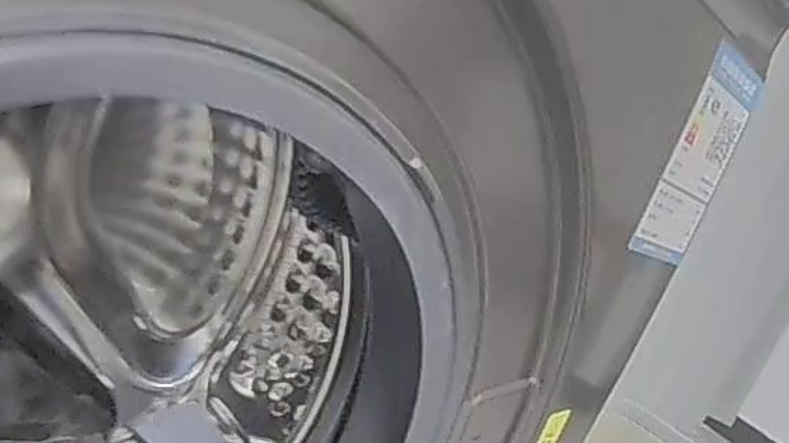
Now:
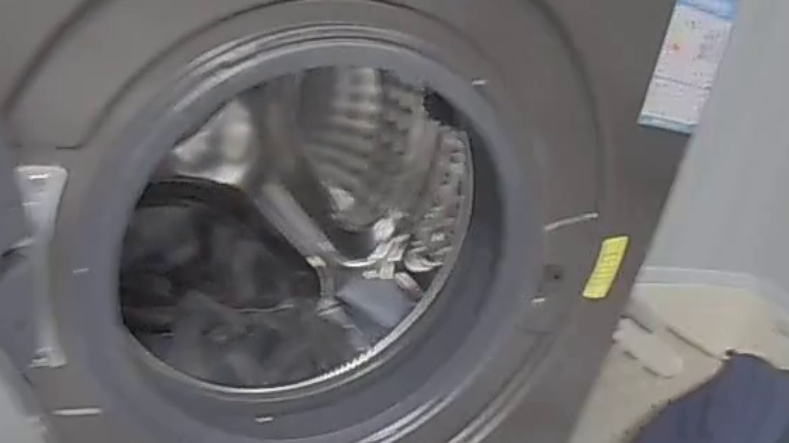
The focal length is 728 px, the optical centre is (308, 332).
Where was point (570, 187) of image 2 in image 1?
[511, 339]
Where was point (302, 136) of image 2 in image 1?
[97, 205]
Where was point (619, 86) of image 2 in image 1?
[616, 191]
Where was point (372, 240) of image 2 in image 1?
[186, 353]
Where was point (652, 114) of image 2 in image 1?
[644, 236]
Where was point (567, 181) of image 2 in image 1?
[509, 331]
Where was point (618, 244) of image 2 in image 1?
[559, 421]
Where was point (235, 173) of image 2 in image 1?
out of view
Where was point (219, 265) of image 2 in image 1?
out of view
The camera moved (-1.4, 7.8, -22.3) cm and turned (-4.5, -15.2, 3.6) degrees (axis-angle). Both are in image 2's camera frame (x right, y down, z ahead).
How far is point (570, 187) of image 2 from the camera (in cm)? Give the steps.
Same point in image 1: (511, 339)
Lens distortion: too large to triangulate
Depth ≈ 52.0 cm
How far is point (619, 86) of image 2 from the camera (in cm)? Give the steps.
Same point in image 1: (616, 191)
Lens distortion: too large to triangulate
Depth ≈ 47.8 cm
